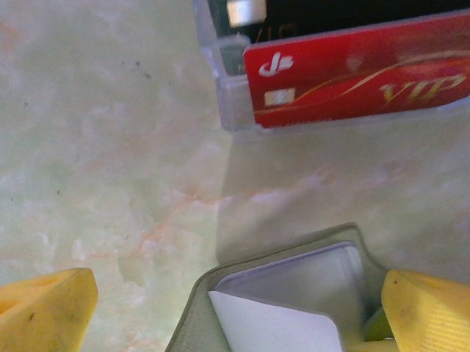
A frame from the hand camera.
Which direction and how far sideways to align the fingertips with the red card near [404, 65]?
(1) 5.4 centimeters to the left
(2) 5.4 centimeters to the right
(2)
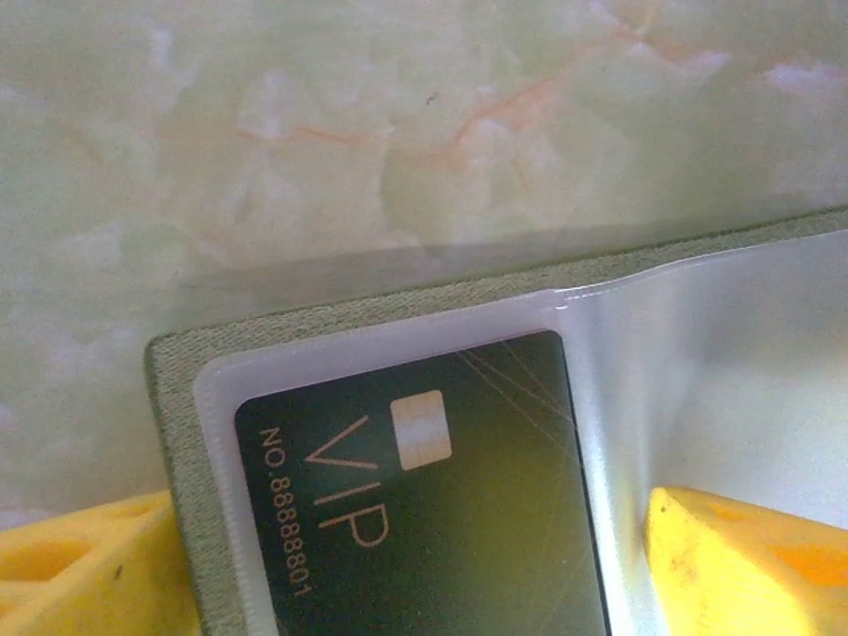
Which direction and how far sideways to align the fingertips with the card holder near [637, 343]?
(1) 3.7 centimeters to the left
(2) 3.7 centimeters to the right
(2)
